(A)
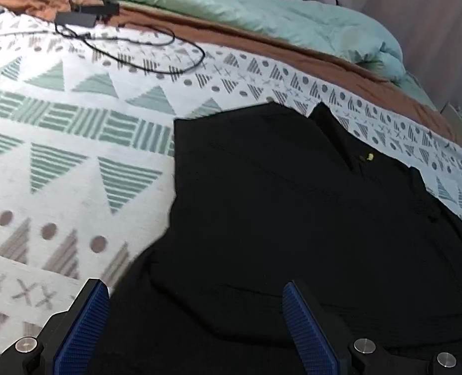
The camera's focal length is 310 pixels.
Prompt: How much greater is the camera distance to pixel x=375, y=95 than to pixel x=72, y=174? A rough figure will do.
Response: 18 inches.

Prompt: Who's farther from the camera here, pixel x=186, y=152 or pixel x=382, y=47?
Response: Pixel x=382, y=47.

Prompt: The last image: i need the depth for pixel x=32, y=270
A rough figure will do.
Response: 8 inches.

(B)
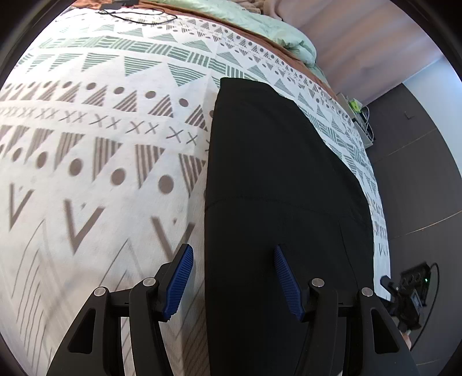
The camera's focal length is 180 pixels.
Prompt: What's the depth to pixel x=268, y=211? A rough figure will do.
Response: 6 inches.

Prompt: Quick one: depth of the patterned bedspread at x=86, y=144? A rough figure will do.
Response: 5 inches.

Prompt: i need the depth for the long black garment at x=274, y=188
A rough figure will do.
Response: 6 inches.

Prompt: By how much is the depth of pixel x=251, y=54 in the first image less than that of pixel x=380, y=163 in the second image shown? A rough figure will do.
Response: 23 inches.

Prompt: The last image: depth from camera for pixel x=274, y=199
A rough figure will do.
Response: 6 inches.

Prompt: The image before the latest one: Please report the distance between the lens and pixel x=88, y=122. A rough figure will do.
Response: 13 inches.

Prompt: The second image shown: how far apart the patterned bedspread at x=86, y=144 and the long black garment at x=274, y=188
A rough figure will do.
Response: 7 inches.

